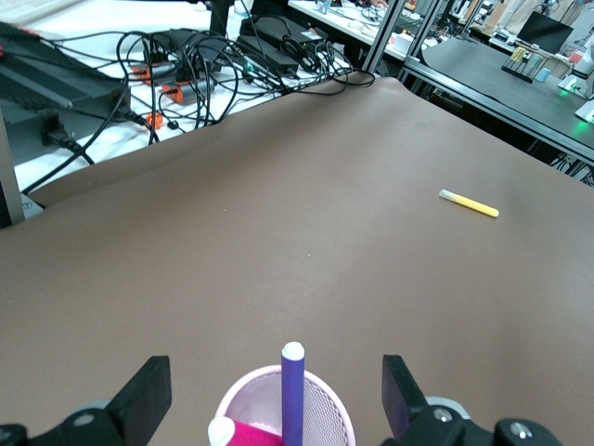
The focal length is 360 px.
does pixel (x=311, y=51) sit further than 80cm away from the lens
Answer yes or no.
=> yes
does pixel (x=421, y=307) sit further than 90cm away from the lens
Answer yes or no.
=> no
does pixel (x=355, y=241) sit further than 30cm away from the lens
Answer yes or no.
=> yes
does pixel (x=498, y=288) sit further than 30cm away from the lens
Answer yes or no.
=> yes
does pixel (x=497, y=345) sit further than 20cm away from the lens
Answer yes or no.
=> yes
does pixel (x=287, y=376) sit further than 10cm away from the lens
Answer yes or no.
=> yes
